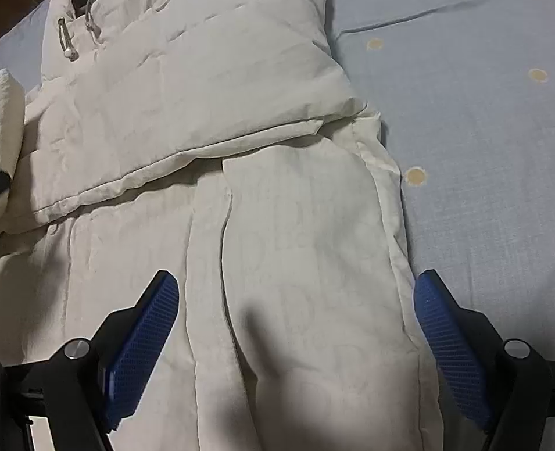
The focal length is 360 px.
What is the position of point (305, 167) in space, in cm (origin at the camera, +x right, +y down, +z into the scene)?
(1.5, -3.2, 19.3)

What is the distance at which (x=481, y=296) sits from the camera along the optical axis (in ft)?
0.527

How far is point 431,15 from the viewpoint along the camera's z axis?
0.226m

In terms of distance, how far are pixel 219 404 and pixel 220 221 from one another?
0.101 metres

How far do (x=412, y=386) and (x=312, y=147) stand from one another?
0.448ft

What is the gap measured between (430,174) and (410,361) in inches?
4.30

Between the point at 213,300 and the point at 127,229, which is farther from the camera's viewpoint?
the point at 127,229

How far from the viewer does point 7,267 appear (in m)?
0.327

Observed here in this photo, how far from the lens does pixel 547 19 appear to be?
183mm

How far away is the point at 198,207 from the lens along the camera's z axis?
223mm

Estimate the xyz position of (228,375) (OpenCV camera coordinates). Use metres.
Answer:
(-0.024, 0.072, 0.160)

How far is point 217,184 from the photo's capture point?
0.731 feet

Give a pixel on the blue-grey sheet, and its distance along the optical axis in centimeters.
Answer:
(532, 38), 18.5 centimeters

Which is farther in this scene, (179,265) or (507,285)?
(179,265)

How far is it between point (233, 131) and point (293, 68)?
0.054 metres

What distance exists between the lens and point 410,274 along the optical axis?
0.158m

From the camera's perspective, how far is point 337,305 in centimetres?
15.3

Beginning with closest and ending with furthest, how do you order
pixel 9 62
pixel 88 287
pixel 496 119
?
pixel 496 119
pixel 88 287
pixel 9 62
